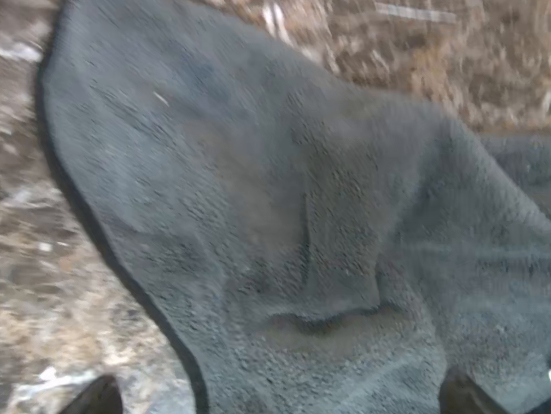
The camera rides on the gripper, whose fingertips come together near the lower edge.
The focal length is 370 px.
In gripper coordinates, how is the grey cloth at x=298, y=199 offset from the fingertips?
0.3in to the right, 0.5in up, 3.0in forward
